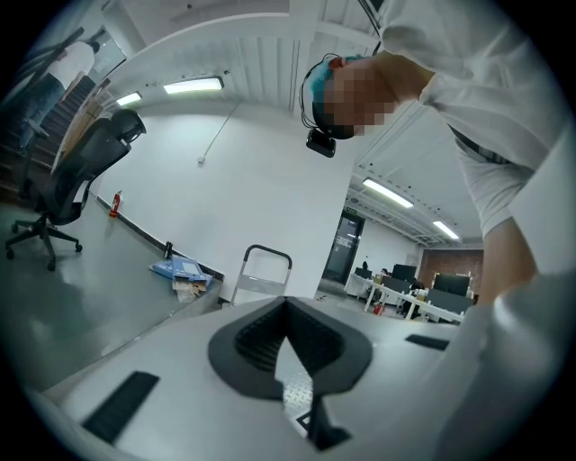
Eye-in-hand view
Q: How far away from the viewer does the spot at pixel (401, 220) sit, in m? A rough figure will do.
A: 3.27 m.
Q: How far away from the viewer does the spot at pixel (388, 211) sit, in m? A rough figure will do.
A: 3.23 m.
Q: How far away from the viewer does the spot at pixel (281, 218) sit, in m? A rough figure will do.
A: 1.49 m.
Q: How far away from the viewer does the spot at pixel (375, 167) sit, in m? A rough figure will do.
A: 2.20 m.
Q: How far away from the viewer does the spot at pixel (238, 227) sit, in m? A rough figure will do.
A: 1.46 m.
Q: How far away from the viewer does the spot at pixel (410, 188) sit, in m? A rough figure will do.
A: 2.26 m.
